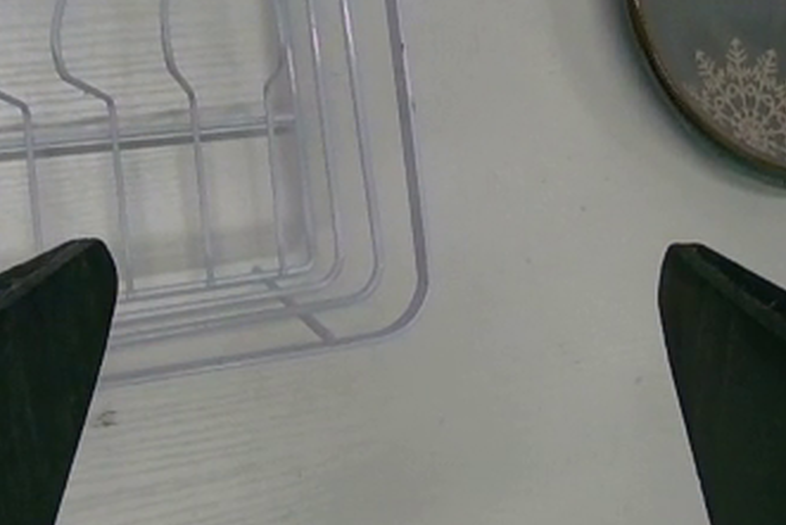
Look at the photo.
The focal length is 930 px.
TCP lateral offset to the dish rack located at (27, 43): 5.9 in to the left.
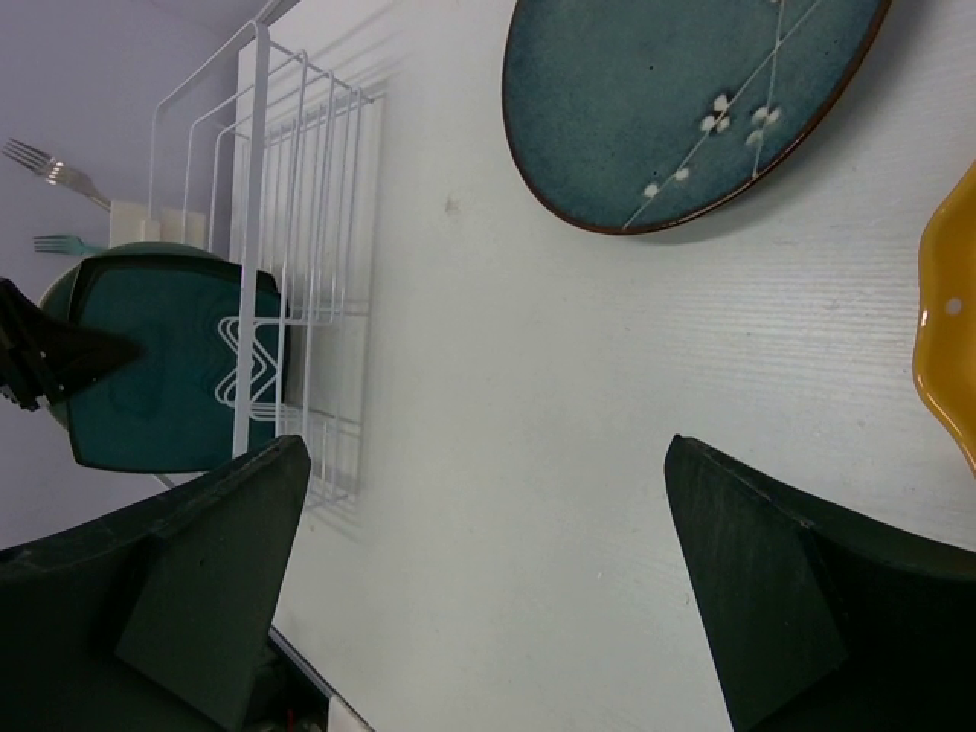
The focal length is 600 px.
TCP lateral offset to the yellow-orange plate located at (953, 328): 6.4 in to the right.
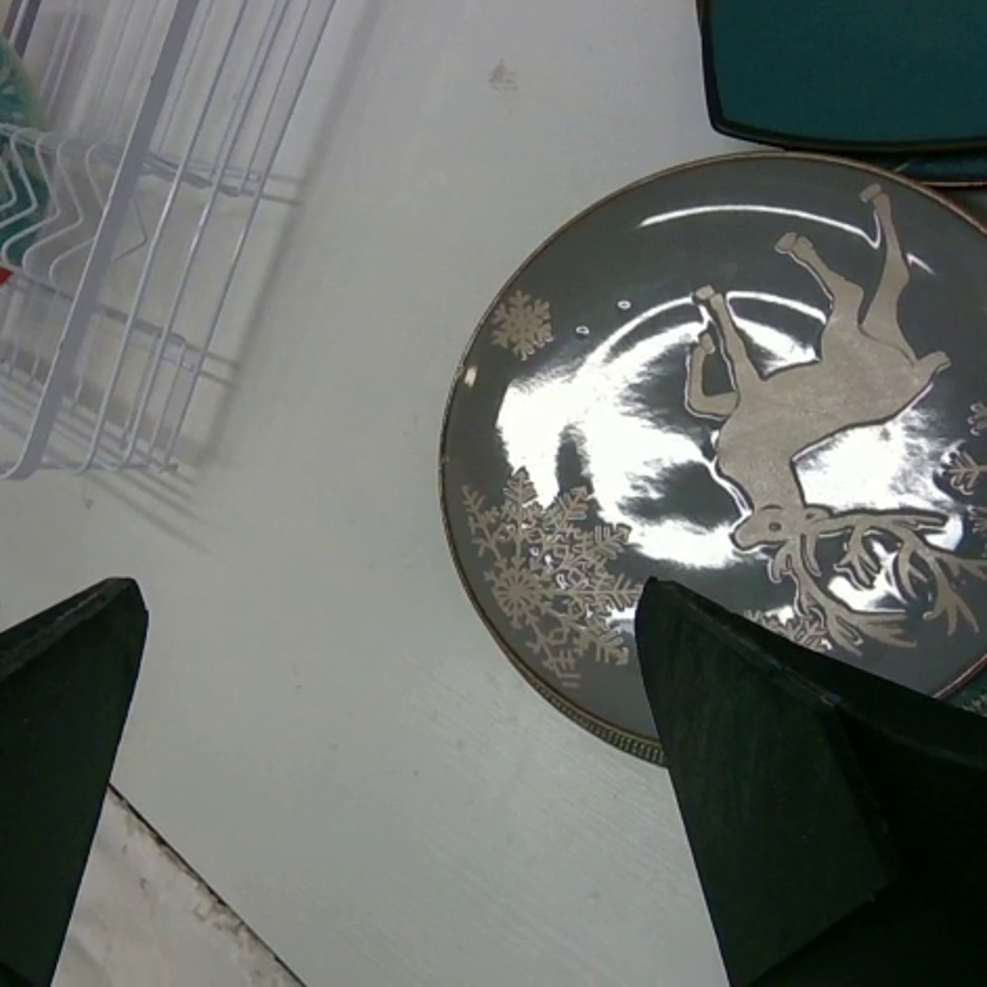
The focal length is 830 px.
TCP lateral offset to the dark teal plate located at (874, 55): 6.4 in to the right.
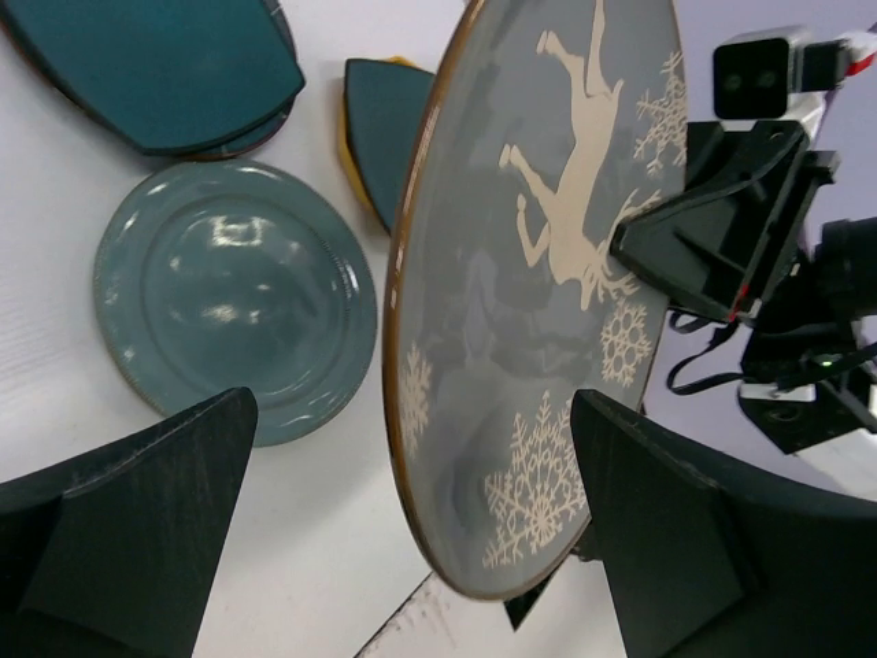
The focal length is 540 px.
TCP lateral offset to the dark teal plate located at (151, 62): 7.4 in to the left.
